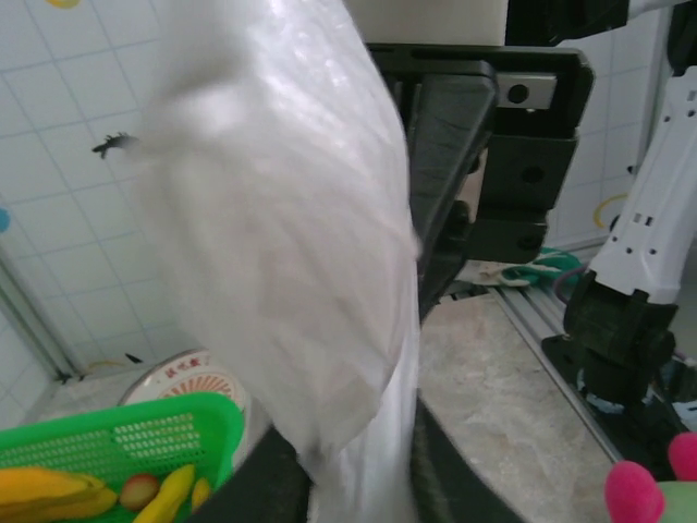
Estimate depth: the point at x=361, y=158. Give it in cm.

Relative to the camera, the point at x=361, y=158 sits at a depth of 7.1 centimetres.

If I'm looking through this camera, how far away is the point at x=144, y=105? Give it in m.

Seen from the camera, the point at x=144, y=105 lies at a depth of 0.570 metres.

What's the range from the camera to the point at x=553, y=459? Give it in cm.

The camera is separated from the point at x=553, y=459 by 42.1 centimetres.

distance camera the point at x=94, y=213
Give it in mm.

The point at x=94, y=213 sits 630 millimetres from the camera.

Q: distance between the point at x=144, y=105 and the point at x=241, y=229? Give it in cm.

The distance of the point at x=144, y=105 from the point at x=241, y=229 is about 60.0 centimetres.

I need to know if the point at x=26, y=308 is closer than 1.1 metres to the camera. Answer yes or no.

Yes.

